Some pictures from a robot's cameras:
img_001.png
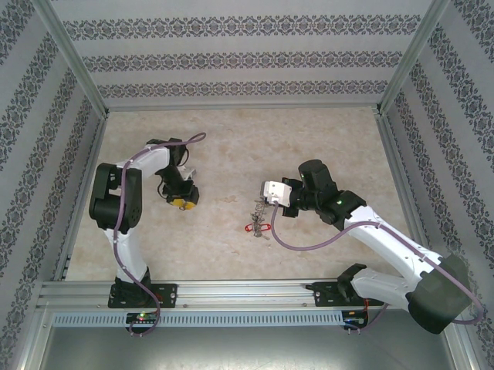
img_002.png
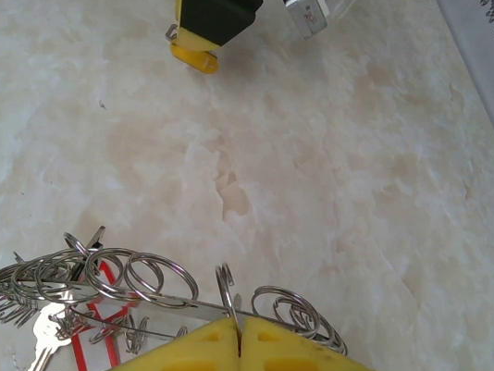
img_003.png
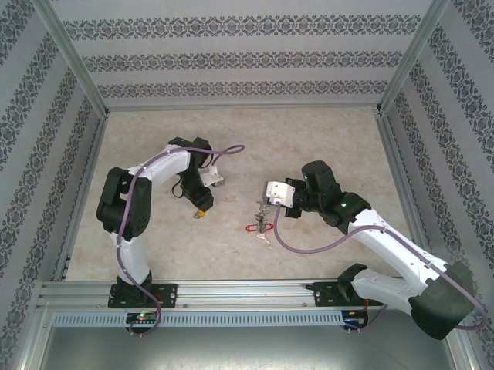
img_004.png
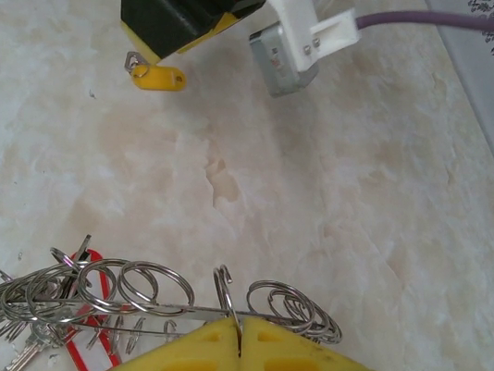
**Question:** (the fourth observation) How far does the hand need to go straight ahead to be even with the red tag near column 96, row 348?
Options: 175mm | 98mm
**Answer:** 98mm

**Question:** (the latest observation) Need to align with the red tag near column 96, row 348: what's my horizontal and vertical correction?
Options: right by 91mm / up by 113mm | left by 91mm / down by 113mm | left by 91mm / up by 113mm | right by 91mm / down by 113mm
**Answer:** left by 91mm / down by 113mm

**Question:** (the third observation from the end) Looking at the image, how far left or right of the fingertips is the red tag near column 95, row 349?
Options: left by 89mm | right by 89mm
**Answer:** left by 89mm

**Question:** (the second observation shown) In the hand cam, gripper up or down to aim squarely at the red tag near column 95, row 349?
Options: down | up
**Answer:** down

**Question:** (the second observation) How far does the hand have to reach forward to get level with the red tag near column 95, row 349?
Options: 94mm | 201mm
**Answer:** 94mm

